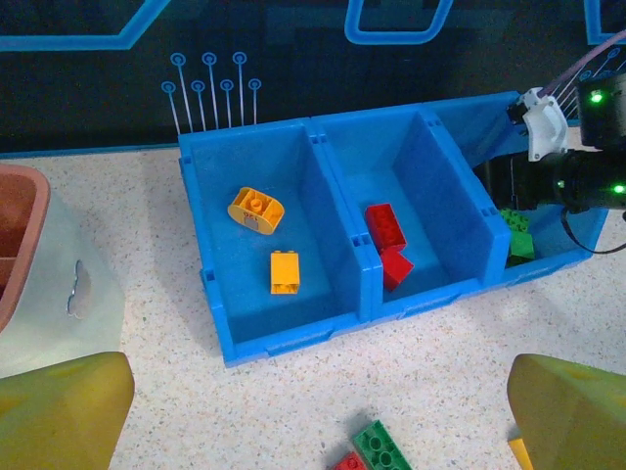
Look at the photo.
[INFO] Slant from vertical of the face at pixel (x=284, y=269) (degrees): 85
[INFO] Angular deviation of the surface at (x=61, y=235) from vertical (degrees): 3
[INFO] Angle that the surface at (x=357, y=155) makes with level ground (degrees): 88
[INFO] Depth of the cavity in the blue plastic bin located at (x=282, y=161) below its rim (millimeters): 110
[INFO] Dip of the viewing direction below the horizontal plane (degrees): 59
